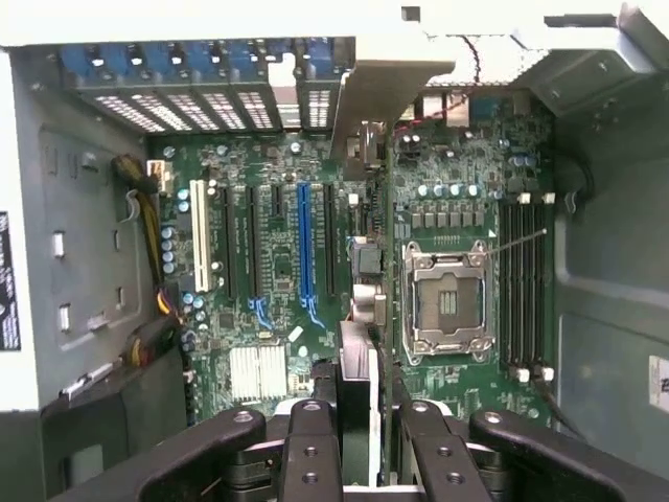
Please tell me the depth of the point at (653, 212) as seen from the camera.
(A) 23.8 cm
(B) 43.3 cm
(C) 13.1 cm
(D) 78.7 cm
A
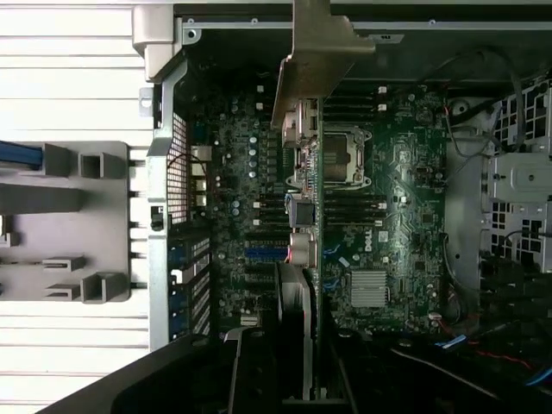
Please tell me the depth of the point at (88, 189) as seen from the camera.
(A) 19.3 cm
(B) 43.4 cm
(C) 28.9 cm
B
